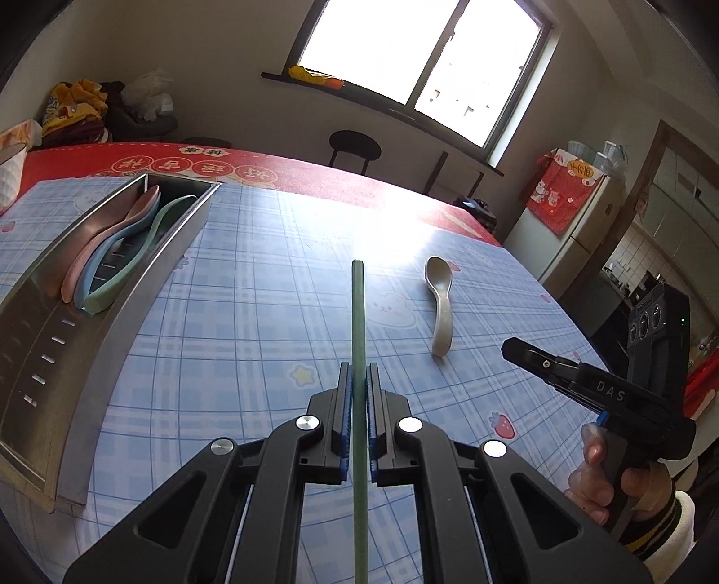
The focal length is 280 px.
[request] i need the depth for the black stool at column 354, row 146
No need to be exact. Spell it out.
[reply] One hundred thirteen centimetres
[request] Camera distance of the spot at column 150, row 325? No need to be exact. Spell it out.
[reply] Fourteen centimetres
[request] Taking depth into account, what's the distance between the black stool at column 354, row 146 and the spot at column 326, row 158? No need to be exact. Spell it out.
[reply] Fifteen centimetres
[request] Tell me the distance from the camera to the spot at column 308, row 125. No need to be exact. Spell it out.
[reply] One hundred five centimetres
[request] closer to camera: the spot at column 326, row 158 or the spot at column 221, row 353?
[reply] The spot at column 221, row 353
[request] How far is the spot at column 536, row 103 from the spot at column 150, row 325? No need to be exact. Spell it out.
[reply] Two hundred fifteen centimetres
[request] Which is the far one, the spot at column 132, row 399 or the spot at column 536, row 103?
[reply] The spot at column 536, row 103
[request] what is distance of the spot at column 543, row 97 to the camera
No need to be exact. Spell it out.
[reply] One hundred sixteen centimetres
